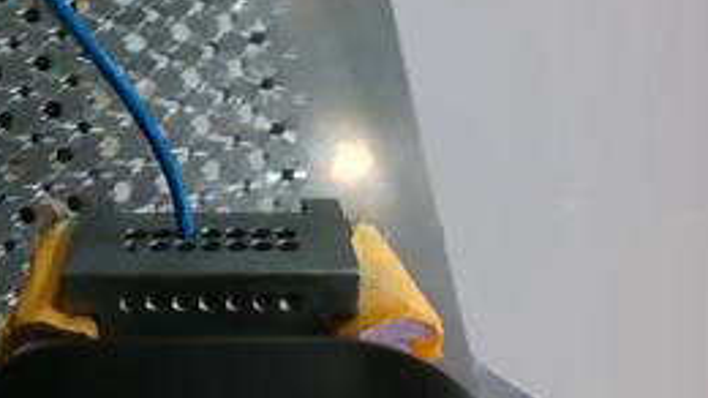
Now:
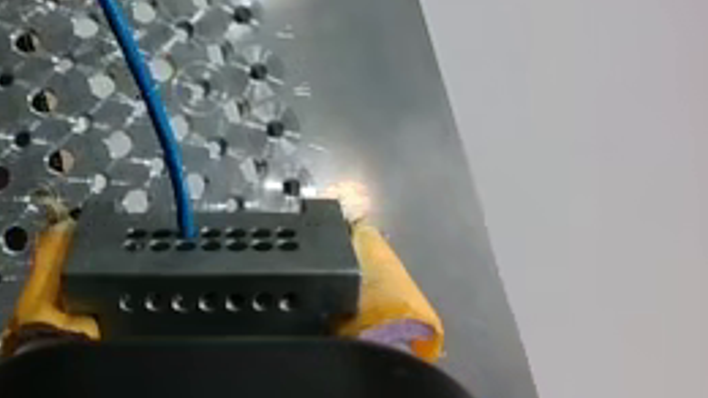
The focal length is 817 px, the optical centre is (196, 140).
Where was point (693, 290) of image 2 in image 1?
[604, 271]
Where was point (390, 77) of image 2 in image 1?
[370, 92]
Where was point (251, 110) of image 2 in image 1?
[259, 113]
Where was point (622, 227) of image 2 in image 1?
[550, 218]
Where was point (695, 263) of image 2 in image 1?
[608, 249]
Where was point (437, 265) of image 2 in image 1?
[397, 241]
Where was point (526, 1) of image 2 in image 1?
[485, 35]
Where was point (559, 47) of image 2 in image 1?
[509, 73]
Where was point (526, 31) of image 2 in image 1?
[483, 59]
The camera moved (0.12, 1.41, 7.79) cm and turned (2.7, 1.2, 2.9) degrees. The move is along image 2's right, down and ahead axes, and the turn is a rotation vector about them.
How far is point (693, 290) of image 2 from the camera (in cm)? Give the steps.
Same point in image 1: (604, 271)
Lens distortion: small
With the camera's turn undone = (604, 271) rotated by (-2.7, -1.2, -2.9) degrees = (593, 289)
Shift in x = 593 - 693 = -100 px
Pixels from centre = 593 - 196 = 397 px
Depth = (focal length · move right - pixels from centre · move ahead) / shift = (817 · 0.12 - 397 · 7.79) / (-100) = (98.04 - 3092.63) / (-100) = -2994.59 / (-100) = 29.9 cm
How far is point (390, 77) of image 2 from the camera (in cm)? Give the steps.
Same point in image 1: (370, 92)
Lens distortion: small
With the camera's turn undone = (370, 92) rotated by (-2.7, -1.2, -2.9) degrees = (350, 122)
Shift in y = 122 - 77 = 45 px
Pixels from centre = 122 - 140 = -18 px
Depth = (focal length · move down - pixels from centre · move ahead) / shift = (817 · 1.41 - (-18) · 7.79) / 45 = (1151.97 - (-140.22)) / 45 = 1292.19 / 45 = 28.7 cm
